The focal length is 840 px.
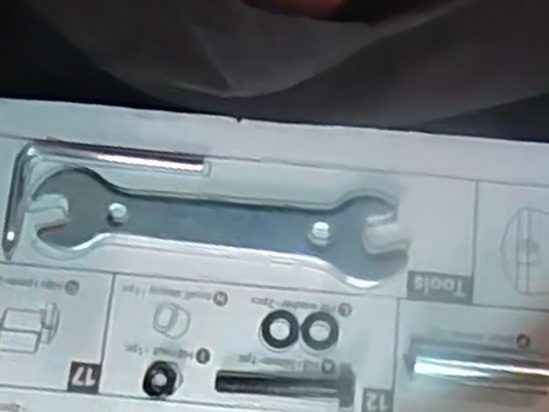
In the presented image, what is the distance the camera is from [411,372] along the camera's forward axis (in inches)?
13.63

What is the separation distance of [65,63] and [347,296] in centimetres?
23.0

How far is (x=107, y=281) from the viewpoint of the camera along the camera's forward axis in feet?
1.167

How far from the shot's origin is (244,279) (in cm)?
35.5

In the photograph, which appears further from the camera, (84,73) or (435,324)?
(84,73)

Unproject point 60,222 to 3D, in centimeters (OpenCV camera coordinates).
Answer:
(-9.0, 0.7, 35.9)

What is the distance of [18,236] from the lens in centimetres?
35.8

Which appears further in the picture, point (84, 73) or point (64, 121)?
point (84, 73)

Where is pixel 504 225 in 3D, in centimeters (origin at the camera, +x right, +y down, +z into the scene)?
(9.9, 0.8, 36.0)

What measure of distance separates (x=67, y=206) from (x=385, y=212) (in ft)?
0.441

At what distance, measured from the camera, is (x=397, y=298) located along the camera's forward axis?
13.91 inches

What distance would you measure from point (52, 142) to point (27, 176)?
0.69 inches

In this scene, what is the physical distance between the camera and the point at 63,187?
0.360 meters

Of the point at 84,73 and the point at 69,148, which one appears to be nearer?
the point at 69,148

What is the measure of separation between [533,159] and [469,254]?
53 mm

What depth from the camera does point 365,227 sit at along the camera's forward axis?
35.6 cm

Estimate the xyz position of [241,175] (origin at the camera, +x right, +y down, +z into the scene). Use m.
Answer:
(-0.014, -0.013, 0.362)

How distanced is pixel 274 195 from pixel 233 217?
20mm

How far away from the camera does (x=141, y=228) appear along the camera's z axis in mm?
354

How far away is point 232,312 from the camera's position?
35.3cm

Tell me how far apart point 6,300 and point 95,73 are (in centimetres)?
17.0
